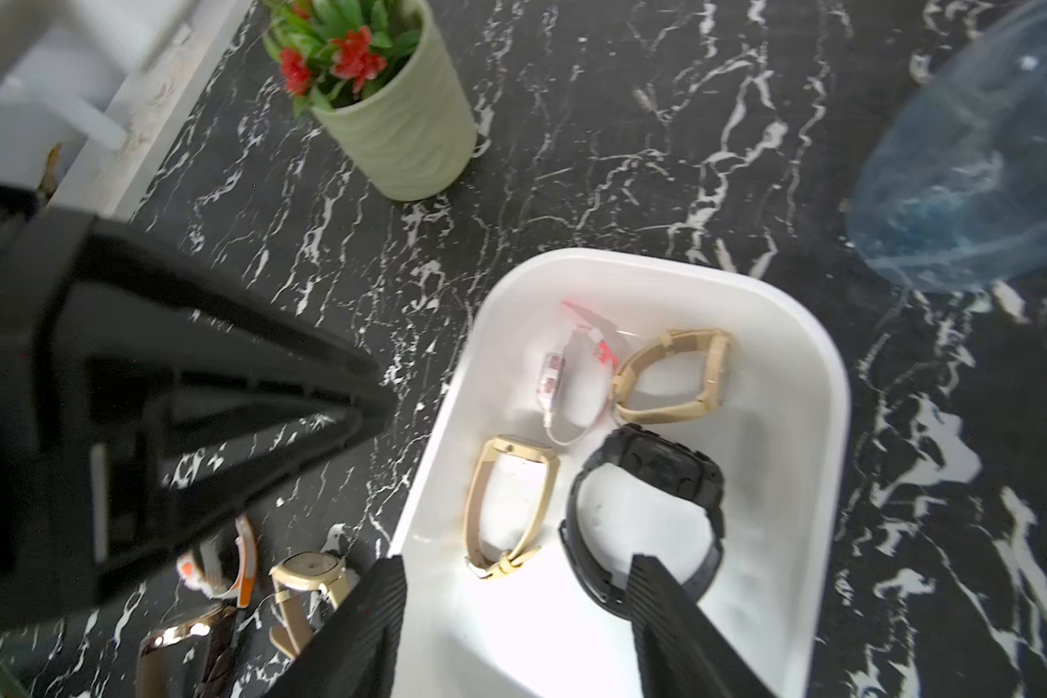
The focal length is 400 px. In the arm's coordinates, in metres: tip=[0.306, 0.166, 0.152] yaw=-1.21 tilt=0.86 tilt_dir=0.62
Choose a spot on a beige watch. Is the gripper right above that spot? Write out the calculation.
Beige watch: pixel (308, 570)
Going straight down, the gripper lands at: (602, 539)
Gap right in the picture ≈ -0.177 m
Gap up in the picture ≈ -0.020 m
Picture right, in the arm's axes = (cos(yaw), sin(yaw)) = (cos(-1.21), sin(-1.21)) = (0.353, -0.936)
Picture up, in the arm's axes = (-sin(yaw), cos(yaw)) = (0.936, 0.353)
Move = gap right × picture right + gap up × picture up = -0.177 × (0.353, -0.936) + (-0.020) × (0.936, 0.353) = (-0.081, 0.159) m
Target = tip + move = (0.306, 0.166) + (-0.081, 0.159) = (0.225, 0.325) m
Length of the move = √((-0.081)² + 0.159²) = 0.178 m
Lined up (within 0.02 m)? 0.178 ≥ 0.02, so no
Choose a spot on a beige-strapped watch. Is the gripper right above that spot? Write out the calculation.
Beige-strapped watch: pixel (500, 445)
Going straight down, the gripper lands at: (602, 539)
Gap right in the picture ≈ -0.050 m
Gap up in the picture ≈ 0.046 m
Picture right, in the arm's axes = (cos(yaw), sin(yaw)) = (cos(-1.21), sin(-1.21)) = (0.353, -0.936)
Picture up, in the arm's axes = (-sin(yaw), cos(yaw)) = (0.936, 0.353)
Move = gap right × picture right + gap up × picture up = -0.050 × (0.353, -0.936) + 0.046 × (0.936, 0.353) = (0.025, 0.063) m
Target = tip + move = (0.306, 0.166) + (0.025, 0.063) = (0.331, 0.229) m
Length of the move = √(0.025² + 0.063²) = 0.068 m
Lined up (within 0.02 m)? 0.068 ≥ 0.02, so no
